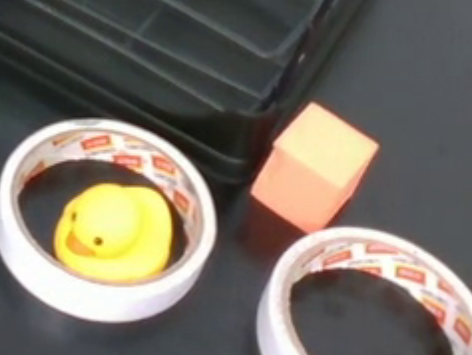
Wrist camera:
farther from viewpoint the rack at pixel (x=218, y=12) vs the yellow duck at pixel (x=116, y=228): The rack.
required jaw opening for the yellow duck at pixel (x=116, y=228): 5 cm.
